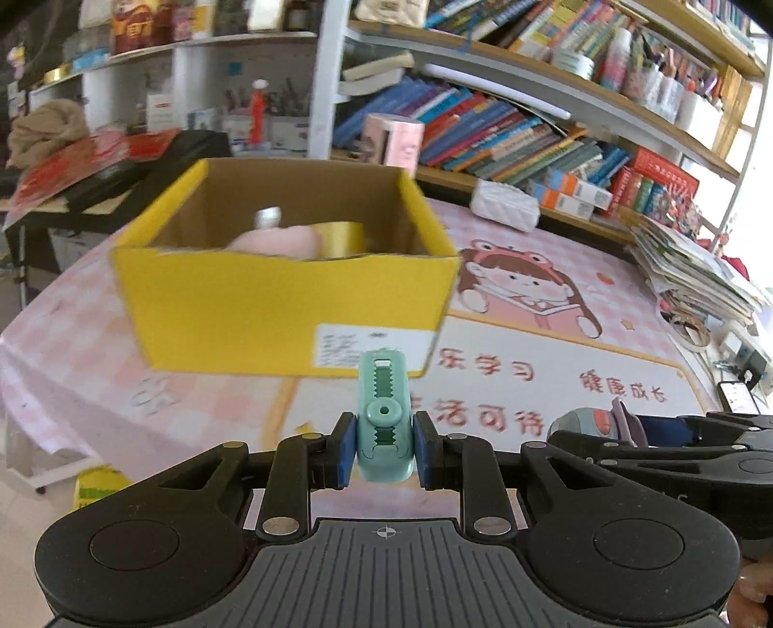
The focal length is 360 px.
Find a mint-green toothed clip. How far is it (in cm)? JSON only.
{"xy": [384, 421], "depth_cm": 12.3}
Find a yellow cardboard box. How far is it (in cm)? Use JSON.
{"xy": [285, 309], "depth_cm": 23.6}
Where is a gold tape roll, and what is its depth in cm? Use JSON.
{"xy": [341, 237], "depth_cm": 31.9}
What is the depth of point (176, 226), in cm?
28.2
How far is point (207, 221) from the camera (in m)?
0.380
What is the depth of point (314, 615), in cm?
3.9
